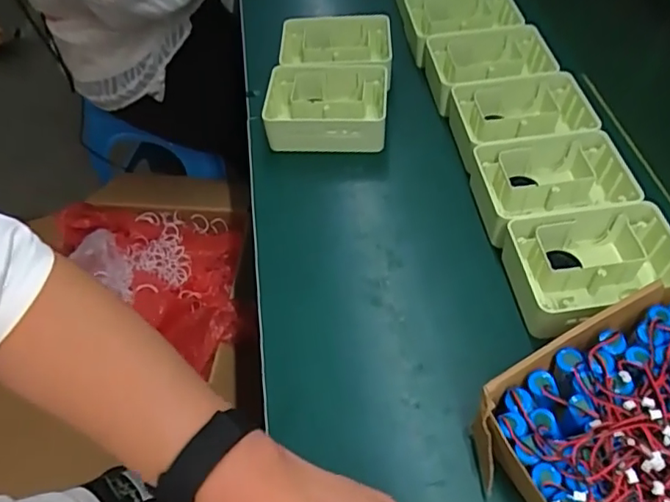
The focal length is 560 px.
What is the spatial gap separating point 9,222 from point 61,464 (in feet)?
1.508

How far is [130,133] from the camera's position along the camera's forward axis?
1233 mm

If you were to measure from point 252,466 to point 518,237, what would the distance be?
32.5 cm

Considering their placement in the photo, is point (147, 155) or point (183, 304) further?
point (147, 155)

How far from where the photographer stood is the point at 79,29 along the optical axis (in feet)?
3.055

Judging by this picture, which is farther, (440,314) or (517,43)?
(517,43)

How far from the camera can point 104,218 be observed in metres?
1.137

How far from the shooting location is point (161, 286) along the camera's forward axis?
3.322 feet

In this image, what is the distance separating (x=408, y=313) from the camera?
0.530 m

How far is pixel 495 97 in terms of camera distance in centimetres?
65.3

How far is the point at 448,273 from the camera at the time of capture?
0.574m

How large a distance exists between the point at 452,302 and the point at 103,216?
2.772ft

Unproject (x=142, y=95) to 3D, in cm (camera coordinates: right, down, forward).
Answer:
(-37.0, -29.9, 107.4)

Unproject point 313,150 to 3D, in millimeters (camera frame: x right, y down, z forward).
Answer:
(-26, -120, 666)

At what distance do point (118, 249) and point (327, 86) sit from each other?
2.014 ft

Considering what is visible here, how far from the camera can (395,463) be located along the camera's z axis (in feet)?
1.488

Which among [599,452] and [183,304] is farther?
[183,304]

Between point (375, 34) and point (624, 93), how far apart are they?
27.87 inches

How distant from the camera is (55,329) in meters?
0.373

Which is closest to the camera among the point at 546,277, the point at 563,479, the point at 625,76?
the point at 563,479

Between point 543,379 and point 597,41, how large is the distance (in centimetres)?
87.2

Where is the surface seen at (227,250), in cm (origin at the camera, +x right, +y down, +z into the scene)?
(-20.9, -0.1, 108.5)

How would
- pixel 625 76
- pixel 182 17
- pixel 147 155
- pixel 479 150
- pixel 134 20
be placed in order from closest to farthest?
pixel 479 150, pixel 134 20, pixel 182 17, pixel 625 76, pixel 147 155
